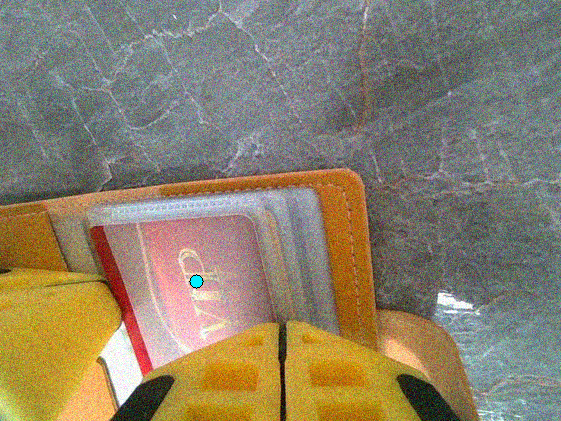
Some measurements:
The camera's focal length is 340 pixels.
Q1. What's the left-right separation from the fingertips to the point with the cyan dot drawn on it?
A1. 2.5 cm left

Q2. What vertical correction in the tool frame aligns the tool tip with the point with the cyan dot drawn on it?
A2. 1.1 cm up

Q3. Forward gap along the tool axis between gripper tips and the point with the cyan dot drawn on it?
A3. around 1.0 cm

